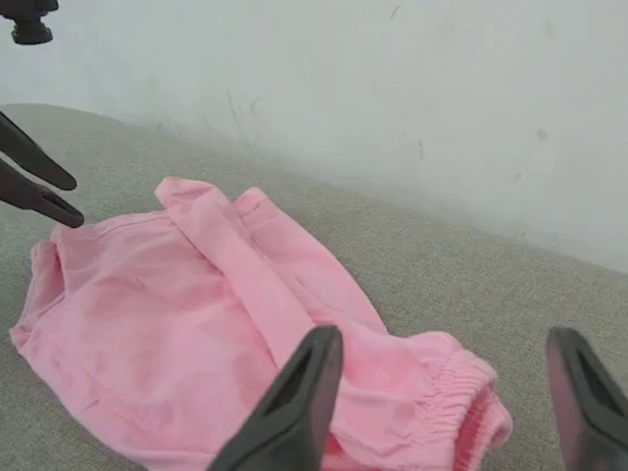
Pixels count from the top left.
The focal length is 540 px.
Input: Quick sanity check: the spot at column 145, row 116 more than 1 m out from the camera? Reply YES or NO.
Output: NO
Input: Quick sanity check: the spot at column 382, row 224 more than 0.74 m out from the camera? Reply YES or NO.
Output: NO
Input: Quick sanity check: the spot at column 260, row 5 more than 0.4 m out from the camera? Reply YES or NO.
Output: YES
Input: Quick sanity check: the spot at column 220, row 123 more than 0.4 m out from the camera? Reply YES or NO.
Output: YES
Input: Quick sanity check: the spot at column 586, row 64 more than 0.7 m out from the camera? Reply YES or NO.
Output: NO
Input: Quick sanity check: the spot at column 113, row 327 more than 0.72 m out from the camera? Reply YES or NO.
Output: NO
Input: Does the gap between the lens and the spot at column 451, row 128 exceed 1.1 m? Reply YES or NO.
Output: NO
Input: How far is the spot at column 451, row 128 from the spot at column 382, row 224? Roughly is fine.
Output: 0.16 m
